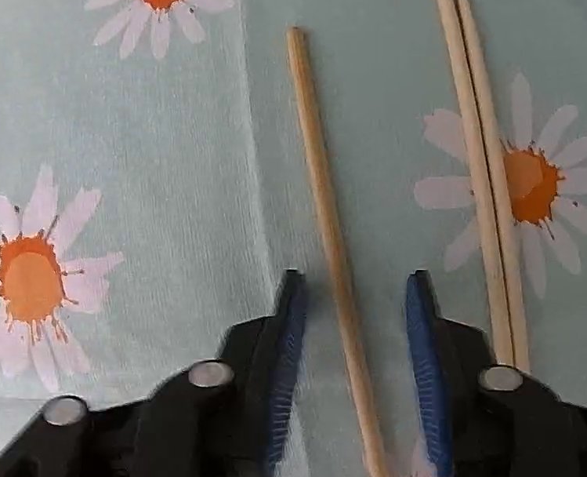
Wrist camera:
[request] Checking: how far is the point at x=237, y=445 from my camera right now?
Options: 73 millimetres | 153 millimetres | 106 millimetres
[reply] 73 millimetres
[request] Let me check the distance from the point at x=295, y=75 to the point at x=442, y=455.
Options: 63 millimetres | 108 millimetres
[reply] 108 millimetres
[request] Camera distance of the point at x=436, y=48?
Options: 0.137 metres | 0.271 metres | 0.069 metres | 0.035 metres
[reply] 0.137 metres
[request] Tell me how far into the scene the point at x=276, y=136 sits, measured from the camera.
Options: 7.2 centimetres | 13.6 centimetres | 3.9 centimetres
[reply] 13.6 centimetres
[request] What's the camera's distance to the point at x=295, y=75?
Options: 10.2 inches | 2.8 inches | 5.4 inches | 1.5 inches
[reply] 5.4 inches
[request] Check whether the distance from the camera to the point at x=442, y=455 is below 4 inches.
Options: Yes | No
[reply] Yes
